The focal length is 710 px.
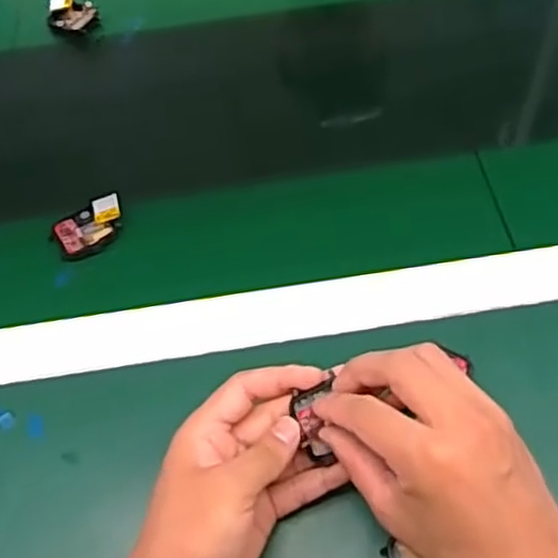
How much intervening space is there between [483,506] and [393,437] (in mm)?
48

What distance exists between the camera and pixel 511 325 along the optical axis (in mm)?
460

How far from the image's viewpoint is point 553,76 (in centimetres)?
87.7

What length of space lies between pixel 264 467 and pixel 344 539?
7.5 cm

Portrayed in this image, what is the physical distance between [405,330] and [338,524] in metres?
0.128

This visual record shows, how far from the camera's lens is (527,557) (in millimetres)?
324

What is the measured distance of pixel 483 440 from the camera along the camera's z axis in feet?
1.059

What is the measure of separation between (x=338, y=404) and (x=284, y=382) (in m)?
0.046

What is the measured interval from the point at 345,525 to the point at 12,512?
19.8 cm

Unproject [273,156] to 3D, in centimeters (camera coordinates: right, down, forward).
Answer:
(-0.9, -21.2, 120.6)

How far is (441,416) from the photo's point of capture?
332 millimetres

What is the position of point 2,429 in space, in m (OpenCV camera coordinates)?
(-0.174, 0.094, 0.457)

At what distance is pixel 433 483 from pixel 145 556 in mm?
143

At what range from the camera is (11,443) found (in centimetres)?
45.3

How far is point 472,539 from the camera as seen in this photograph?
323mm

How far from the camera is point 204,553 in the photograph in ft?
1.136

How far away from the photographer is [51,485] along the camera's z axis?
44.6 centimetres

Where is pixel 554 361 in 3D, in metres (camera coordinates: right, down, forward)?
(0.174, 0.051, 0.452)
